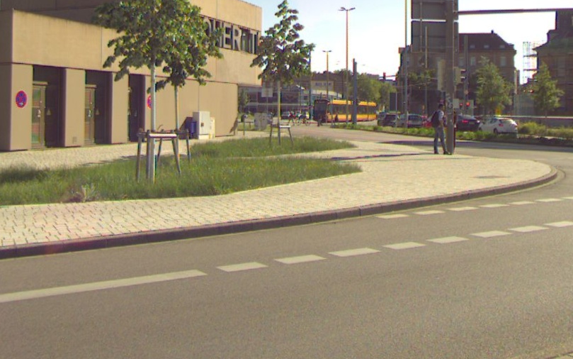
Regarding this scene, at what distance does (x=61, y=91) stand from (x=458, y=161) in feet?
47.2

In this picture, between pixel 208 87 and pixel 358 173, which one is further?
pixel 208 87

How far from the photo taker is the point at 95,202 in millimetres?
10537

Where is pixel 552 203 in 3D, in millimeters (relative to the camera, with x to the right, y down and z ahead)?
(3985, 312, 11028)

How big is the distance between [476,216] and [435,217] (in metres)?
0.57

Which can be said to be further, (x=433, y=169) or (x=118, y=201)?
(x=433, y=169)

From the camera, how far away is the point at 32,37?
75.9ft

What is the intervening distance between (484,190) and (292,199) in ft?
13.6

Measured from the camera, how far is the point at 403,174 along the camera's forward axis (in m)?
14.8

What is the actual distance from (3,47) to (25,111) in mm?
2223

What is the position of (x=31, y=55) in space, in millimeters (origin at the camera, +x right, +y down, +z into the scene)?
(-8810, -4052, 23192)

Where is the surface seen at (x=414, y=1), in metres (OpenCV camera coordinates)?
(4.85, -6.48, 26.37)

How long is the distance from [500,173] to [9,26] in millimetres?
16040

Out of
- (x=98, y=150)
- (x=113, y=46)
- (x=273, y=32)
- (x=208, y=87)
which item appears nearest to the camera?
(x=113, y=46)

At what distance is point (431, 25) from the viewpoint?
87.3 feet

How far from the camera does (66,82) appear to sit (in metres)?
25.1

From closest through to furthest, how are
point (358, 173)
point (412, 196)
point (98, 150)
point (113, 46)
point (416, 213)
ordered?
point (416, 213)
point (412, 196)
point (113, 46)
point (358, 173)
point (98, 150)

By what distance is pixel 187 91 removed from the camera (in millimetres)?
34112

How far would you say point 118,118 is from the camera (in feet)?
93.7

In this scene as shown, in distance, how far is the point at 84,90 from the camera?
1063 inches

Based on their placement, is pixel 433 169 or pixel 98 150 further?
pixel 98 150

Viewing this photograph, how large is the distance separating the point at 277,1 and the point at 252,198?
1660cm

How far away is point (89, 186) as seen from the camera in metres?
11.6
